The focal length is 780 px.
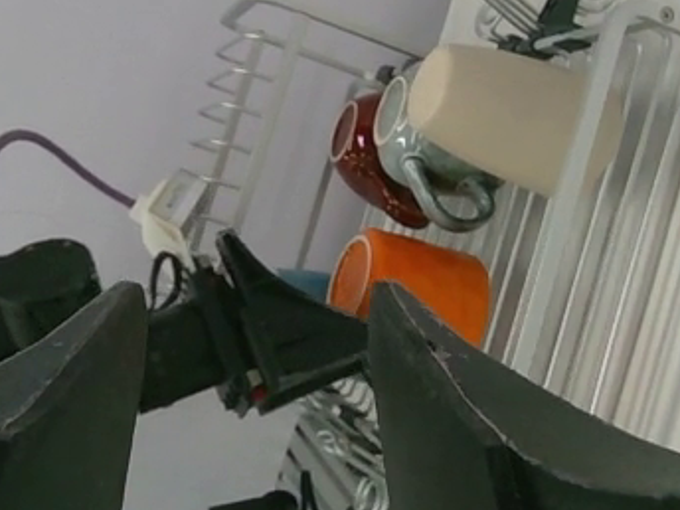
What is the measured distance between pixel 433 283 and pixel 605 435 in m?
0.439

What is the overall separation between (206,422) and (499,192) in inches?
17.56

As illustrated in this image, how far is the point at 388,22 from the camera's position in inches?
34.96

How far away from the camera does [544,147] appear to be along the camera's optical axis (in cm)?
44.7

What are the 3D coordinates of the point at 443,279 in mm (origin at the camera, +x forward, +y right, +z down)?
(524, 68, 15)

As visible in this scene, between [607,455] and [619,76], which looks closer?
[607,455]

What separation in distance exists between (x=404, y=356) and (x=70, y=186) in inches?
29.77

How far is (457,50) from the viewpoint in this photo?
439 millimetres

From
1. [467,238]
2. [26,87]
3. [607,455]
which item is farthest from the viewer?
[26,87]

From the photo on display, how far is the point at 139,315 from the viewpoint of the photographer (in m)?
0.134

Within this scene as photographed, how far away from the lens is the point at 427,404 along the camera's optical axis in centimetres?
9.8

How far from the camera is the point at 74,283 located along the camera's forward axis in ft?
1.316

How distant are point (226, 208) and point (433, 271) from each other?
0.365m

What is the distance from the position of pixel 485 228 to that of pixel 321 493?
1.101ft

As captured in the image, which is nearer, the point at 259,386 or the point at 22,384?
the point at 22,384

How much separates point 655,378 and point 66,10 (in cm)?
65.1

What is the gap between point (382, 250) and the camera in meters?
0.519

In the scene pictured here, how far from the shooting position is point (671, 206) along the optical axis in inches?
18.46

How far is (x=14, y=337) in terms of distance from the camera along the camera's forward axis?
1.314ft

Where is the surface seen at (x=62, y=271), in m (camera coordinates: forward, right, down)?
(0.405, -0.148, 0.009)

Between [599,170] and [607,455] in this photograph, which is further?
[599,170]

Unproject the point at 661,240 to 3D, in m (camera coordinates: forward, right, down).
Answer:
(0.469, 0.187, -0.010)

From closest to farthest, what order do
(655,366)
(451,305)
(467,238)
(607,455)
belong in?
1. (607,455)
2. (655,366)
3. (451,305)
4. (467,238)
